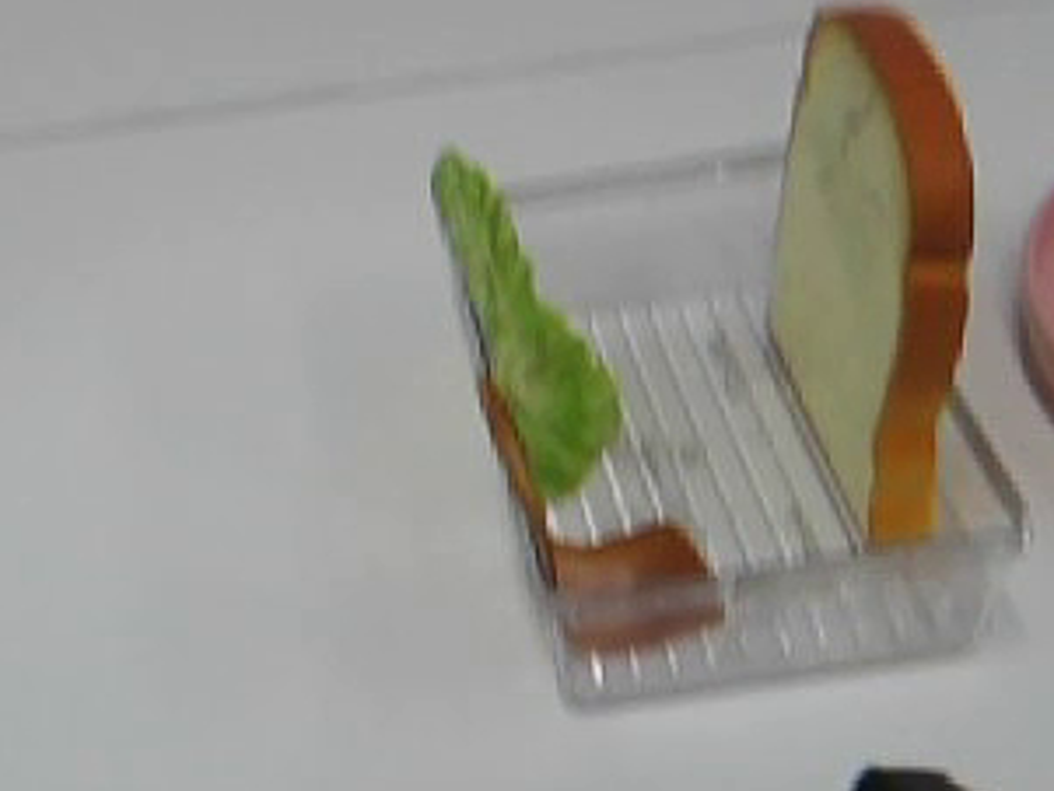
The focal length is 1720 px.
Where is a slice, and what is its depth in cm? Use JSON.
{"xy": [873, 211], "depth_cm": 48.3}
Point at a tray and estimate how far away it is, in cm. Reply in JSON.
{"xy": [649, 253], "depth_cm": 61.4}
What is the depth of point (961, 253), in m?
0.462
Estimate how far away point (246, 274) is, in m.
0.658
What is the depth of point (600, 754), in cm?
48.5
